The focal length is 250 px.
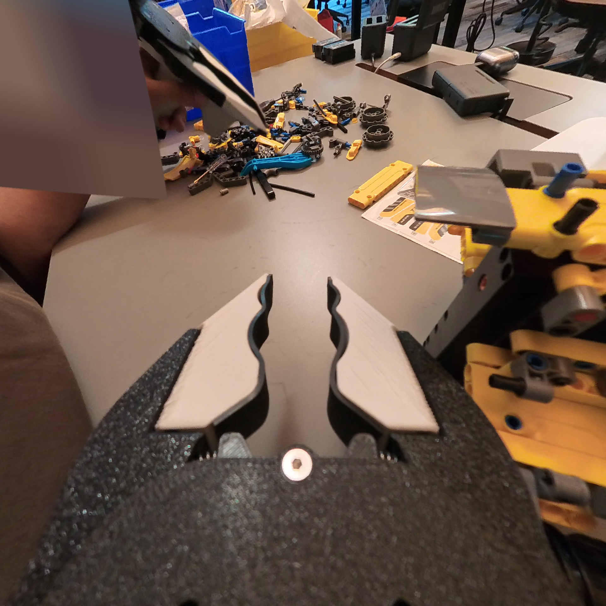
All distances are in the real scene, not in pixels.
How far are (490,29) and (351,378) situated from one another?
4.573 m

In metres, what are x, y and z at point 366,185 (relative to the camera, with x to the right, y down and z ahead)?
(0.070, -0.131, 0.283)

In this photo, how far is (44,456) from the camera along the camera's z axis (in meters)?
0.154

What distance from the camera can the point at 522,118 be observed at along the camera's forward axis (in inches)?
13.14

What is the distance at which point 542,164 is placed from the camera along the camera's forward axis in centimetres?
8.6

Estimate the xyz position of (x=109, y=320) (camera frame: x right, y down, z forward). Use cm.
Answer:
(-17.5, 1.6, 22.9)

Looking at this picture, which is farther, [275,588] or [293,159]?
[293,159]

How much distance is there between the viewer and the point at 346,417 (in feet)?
0.239

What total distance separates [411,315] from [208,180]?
301mm

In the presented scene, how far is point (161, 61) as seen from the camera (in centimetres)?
26.3

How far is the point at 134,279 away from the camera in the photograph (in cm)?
25.5

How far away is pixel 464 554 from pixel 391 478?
1.4 centimetres

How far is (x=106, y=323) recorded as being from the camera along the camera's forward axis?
228 mm

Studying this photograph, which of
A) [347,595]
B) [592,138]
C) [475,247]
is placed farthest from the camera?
[592,138]

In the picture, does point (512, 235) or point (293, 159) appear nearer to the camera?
point (512, 235)

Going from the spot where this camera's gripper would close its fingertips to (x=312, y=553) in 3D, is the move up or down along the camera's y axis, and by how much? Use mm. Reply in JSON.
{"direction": "down", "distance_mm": 55}

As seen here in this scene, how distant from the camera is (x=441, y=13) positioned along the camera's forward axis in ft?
1.498

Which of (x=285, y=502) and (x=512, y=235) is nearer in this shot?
(x=285, y=502)

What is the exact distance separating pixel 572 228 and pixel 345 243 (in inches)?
7.50

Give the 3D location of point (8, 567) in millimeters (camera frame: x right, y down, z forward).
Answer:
(-141, 127, 122)

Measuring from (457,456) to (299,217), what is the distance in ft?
0.844

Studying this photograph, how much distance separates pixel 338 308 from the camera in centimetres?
10.6

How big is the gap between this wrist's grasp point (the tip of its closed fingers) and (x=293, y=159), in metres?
0.246

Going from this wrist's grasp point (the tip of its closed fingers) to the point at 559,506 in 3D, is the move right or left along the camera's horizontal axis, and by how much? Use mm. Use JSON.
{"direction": "right", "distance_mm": 82}

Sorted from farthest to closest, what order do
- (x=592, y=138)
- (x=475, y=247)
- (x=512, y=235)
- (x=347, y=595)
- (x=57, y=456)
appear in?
(x=592, y=138)
(x=57, y=456)
(x=475, y=247)
(x=512, y=235)
(x=347, y=595)

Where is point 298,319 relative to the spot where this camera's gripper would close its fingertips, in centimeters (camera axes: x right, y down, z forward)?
(-0.4, 2.8, 5.3)
